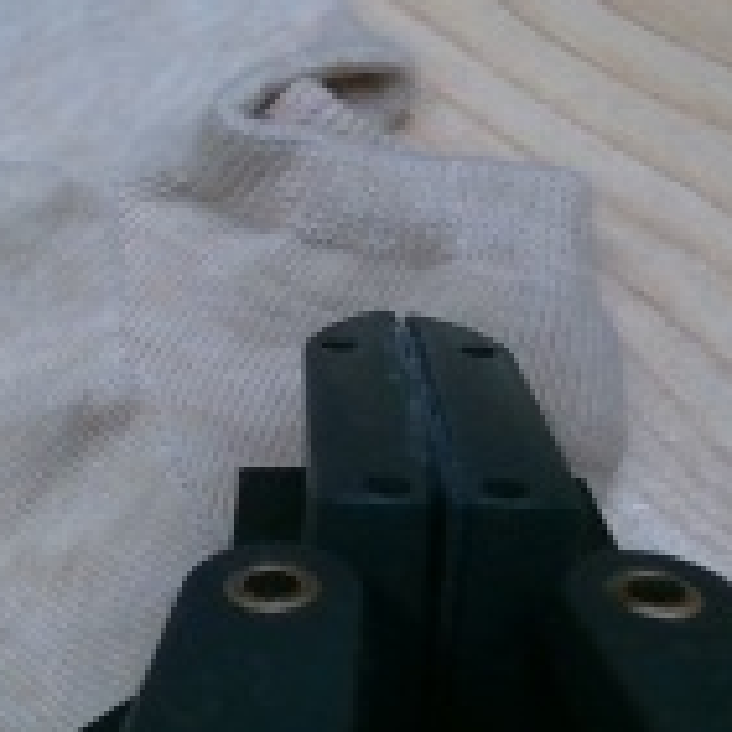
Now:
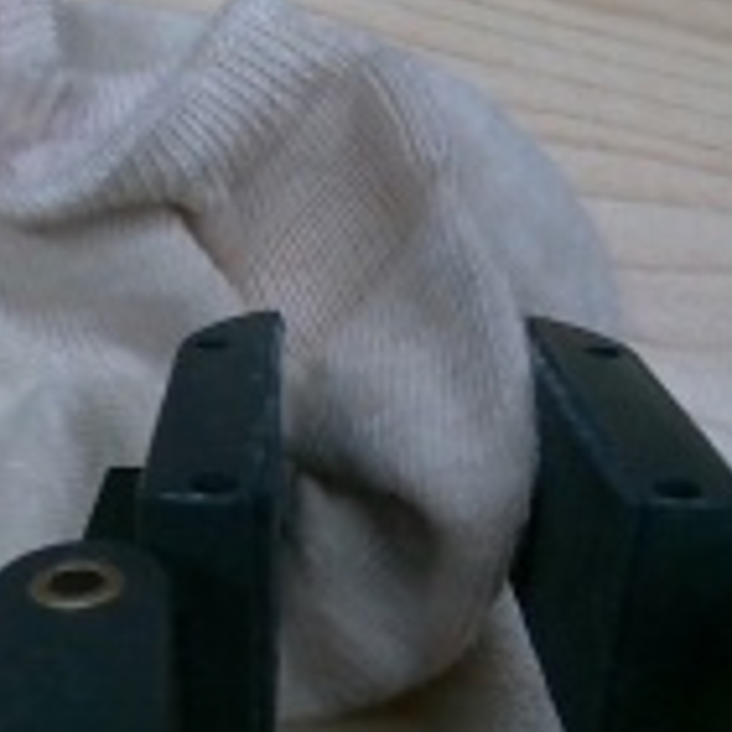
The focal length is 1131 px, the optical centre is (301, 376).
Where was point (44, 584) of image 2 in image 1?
on the gripper
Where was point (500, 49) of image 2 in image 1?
out of view
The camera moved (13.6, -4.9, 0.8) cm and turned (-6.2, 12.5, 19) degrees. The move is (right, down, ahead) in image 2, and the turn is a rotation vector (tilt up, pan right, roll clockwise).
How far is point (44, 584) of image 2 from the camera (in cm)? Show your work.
Same point in image 1: it moves with the camera, so can't triangulate
Depth by eye: about 7.1 cm
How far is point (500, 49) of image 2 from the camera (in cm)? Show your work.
Same point in image 1: out of view, so can't triangulate
Depth by eye: about 14.6 cm
